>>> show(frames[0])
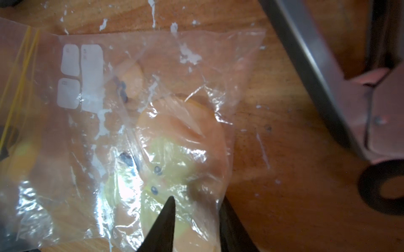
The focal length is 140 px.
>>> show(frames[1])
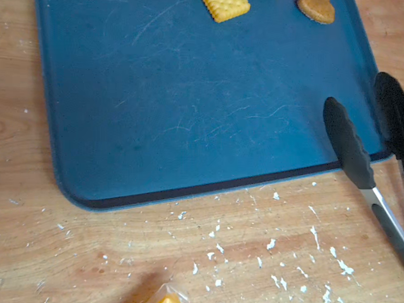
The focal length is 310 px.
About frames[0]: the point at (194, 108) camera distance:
98 millimeters
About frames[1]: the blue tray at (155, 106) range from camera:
283 millimeters
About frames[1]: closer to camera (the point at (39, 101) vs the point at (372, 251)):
The point at (39, 101)
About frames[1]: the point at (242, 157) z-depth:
306 millimeters
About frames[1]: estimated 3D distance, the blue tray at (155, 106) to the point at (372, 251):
270 millimeters
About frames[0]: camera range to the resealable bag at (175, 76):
103 millimeters
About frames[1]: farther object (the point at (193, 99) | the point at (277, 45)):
The point at (277, 45)
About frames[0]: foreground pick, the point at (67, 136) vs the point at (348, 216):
The point at (348, 216)
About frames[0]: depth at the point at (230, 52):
88 millimeters
